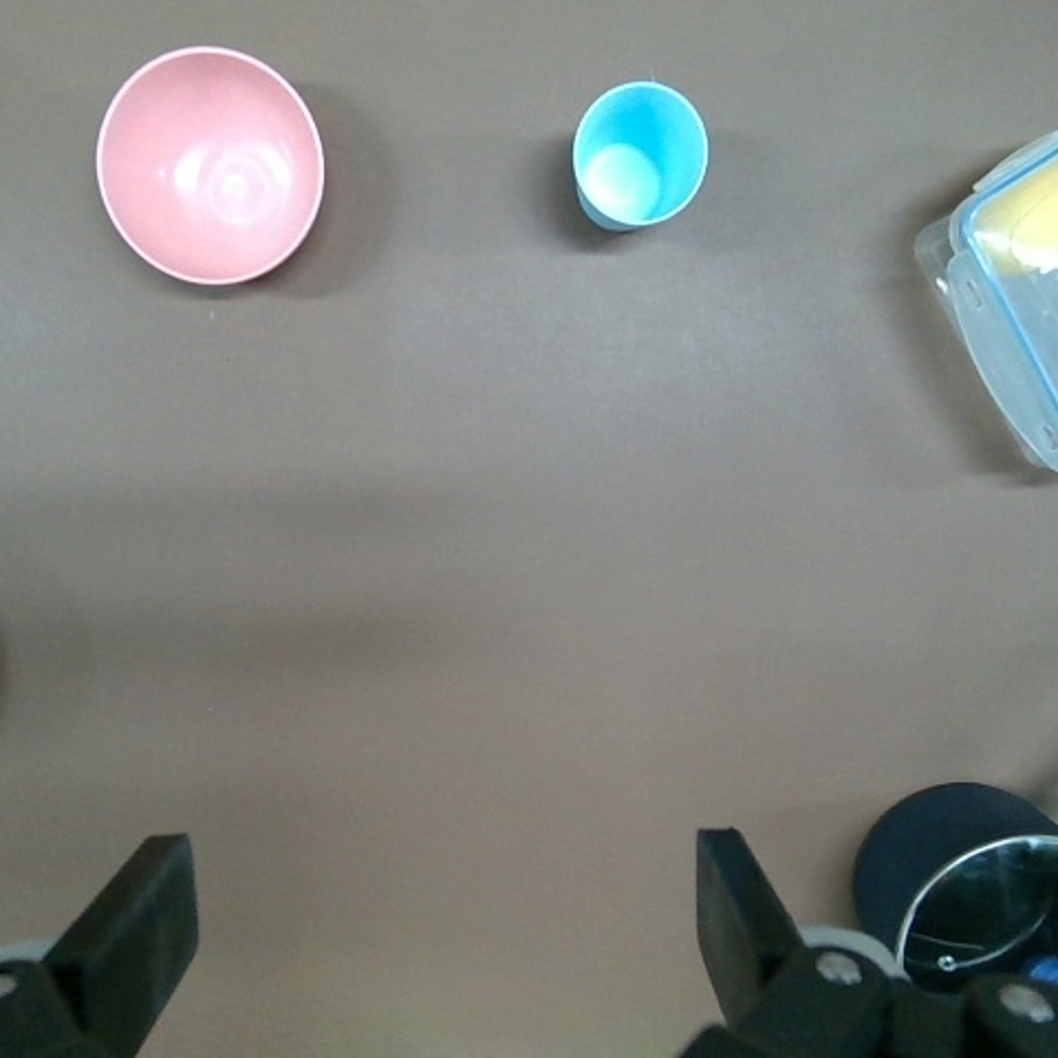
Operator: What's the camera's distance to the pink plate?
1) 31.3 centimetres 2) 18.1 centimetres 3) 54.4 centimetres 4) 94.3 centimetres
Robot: 3
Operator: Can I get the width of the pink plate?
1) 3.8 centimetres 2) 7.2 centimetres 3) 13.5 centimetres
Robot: 3
